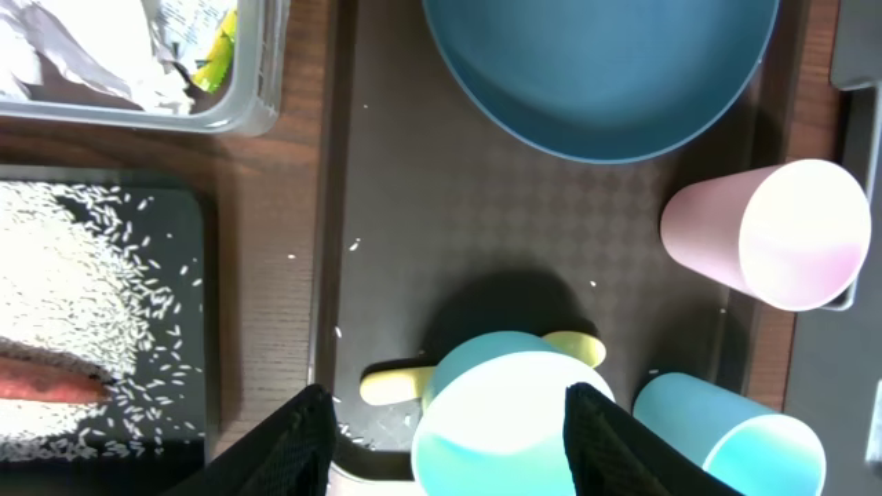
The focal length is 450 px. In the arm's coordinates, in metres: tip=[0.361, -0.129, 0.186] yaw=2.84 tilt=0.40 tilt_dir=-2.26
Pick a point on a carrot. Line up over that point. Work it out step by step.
Carrot: at (35, 383)
Spot straight below the gripper: (395, 274)
Gap right in the picture: about -0.197 m
Gap up in the picture: about -0.056 m
Picture right, in the arm's axes = (cos(yaw), sin(yaw)) = (cos(2.84), sin(2.84)) = (-0.955, 0.297)
Picture up, in the arm's axes = (-sin(yaw), cos(yaw)) = (-0.297, -0.955)
Move = gap right * picture right + gap up * picture up = -0.197 * (-0.955, 0.297) + (-0.056) * (-0.297, -0.955) = (0.205, -0.005) m
Goal = tip + move = (0.361, -0.129) + (0.205, -0.005) = (0.566, -0.134) m
Length of the move = sqrt(0.205^2 + (-0.005)^2) = 0.205 m
Lined up to begin with (within 0.02 m)? 0.205 >= 0.02, so no
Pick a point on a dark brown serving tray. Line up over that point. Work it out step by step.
Dark brown serving tray: at (488, 236)
Spot straight below the gripper: (395, 274)
Gap right in the picture: about 0.059 m
Gap up in the picture: about 0.025 m
Picture right, in the arm's axes = (cos(yaw), sin(yaw)) = (cos(2.84), sin(2.84)) = (-0.955, 0.297)
Picture up, in the arm's axes = (-sin(yaw), cos(yaw)) = (-0.297, -0.955)
Move = gap right * picture right + gap up * picture up = 0.059 * (-0.955, 0.297) + 0.025 * (-0.297, -0.955) = (-0.064, -0.006) m
Goal = tip + move = (0.361, -0.129) + (-0.064, -0.006) = (0.297, -0.135) m
Length of the move = sqrt((-0.064)^2 + (-0.006)^2) = 0.064 m
Lined up to begin with (within 0.02 m)? 0.064 >= 0.02, so no
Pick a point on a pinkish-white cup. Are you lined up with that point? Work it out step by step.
Pinkish-white cup: at (794, 197)
Spot straight below the gripper: (395, 274)
Gap right in the picture: about 0.214 m
Gap up in the picture: about 0.051 m
Picture right, in the arm's axes = (cos(yaw), sin(yaw)) = (cos(2.84), sin(2.84)) = (-0.955, 0.297)
Picture up, in the arm's axes = (-sin(yaw), cos(yaw)) = (-0.297, -0.955)
Move = gap right * picture right + gap up * picture up = 0.214 * (-0.955, 0.297) + 0.051 * (-0.297, -0.955) = (-0.220, 0.015) m
Goal = tip + move = (0.361, -0.129) + (-0.220, 0.015) = (0.141, -0.114) m
Length of the move = sqrt((-0.220)^2 + 0.015^2) = 0.221 m
Lined up (within 0.02 m)? 0.221 >= 0.02, so no
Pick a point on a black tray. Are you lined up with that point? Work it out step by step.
Black tray: at (145, 474)
Spot straight below the gripper: (395, 274)
Gap right in the picture: about -0.153 m
Gap up in the picture: about -0.123 m
Picture right, in the arm's axes = (cos(yaw), sin(yaw)) = (cos(2.84), sin(2.84)) = (-0.955, 0.297)
Picture up, in the arm's axes = (-sin(yaw), cos(yaw)) = (-0.297, -0.955)
Move = gap right * picture right + gap up * picture up = -0.153 * (-0.955, 0.297) + (-0.123) * (-0.297, -0.955) = (0.183, 0.072) m
Goal = tip + move = (0.361, -0.129) + (0.183, 0.072) = (0.544, -0.057) m
Length of the move = sqrt(0.183^2 + 0.072^2) = 0.197 m
Lined up (within 0.02 m)? 0.197 >= 0.02, so no
